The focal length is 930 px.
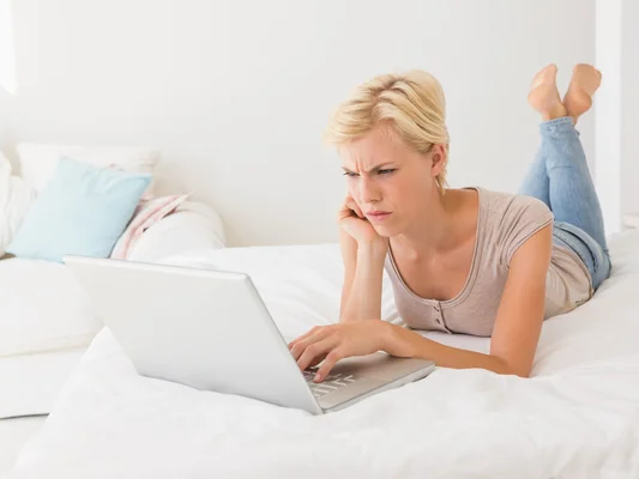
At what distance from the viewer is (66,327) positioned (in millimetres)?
2771

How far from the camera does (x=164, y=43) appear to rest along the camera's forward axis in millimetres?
3939

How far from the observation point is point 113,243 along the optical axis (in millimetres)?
3357

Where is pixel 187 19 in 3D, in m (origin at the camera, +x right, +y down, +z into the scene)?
(-0.56, -0.93, 3.93)

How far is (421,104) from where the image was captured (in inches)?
67.8

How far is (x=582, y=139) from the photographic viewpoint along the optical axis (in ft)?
13.7

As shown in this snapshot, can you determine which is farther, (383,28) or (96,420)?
(383,28)

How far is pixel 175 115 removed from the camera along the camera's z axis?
4.00 m

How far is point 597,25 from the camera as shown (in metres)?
3.62

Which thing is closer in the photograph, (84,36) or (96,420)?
(96,420)

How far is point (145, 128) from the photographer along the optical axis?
399 centimetres

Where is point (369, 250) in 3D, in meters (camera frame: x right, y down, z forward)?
(0.10, 0.02, 1.88)

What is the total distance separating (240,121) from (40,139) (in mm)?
856

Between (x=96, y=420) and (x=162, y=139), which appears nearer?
(x=96, y=420)

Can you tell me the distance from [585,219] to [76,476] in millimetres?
1613

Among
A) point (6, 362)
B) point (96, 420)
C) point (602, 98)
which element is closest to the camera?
point (96, 420)

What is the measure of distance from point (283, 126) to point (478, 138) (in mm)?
875

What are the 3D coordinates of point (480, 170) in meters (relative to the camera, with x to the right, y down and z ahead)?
(0.72, -0.31, 4.16)

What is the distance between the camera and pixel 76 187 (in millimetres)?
3428

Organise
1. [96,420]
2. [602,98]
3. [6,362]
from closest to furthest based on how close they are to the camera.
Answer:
1. [96,420]
2. [6,362]
3. [602,98]

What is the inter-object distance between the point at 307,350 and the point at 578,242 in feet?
3.26

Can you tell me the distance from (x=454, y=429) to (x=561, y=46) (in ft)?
10.6

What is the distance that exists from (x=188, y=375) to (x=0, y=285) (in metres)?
1.65
